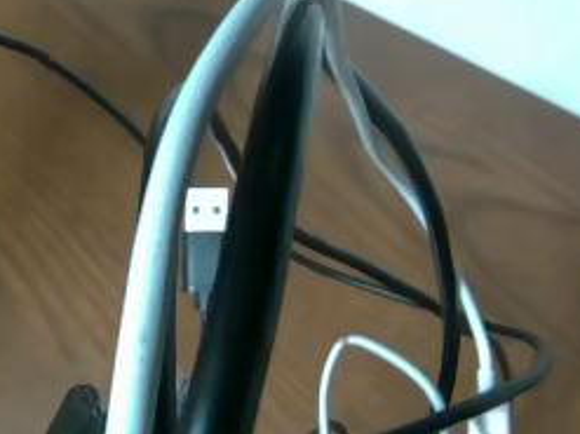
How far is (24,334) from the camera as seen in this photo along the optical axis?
50.9cm

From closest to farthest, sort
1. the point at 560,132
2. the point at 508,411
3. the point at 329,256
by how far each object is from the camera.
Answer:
the point at 508,411
the point at 329,256
the point at 560,132

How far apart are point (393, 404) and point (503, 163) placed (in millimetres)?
181

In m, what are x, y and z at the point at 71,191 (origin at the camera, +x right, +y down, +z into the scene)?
(-0.165, -0.019, 0.561)

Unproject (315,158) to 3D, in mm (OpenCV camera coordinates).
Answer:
(16, -42, 561)

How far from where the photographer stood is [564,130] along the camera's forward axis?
0.558 metres

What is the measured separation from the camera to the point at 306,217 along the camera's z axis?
1.770 ft

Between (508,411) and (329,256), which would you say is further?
(329,256)

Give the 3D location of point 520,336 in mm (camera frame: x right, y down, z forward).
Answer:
(130, 69, 491)

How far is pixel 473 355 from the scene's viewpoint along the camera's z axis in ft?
1.603

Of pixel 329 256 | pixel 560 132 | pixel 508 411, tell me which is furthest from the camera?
pixel 560 132

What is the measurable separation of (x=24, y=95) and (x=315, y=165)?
0.251 meters

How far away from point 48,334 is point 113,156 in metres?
0.147

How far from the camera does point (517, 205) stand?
0.534 metres

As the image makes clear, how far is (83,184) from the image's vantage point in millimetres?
564

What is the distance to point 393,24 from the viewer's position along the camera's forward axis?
611mm

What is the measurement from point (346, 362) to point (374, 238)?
8.7cm

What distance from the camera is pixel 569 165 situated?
21.47 inches

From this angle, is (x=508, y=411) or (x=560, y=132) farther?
(x=560, y=132)

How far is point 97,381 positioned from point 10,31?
0.339 meters

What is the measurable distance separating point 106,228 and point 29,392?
12.8 centimetres

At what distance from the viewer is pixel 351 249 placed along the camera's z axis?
0.526 meters

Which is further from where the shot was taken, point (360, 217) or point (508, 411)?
point (360, 217)
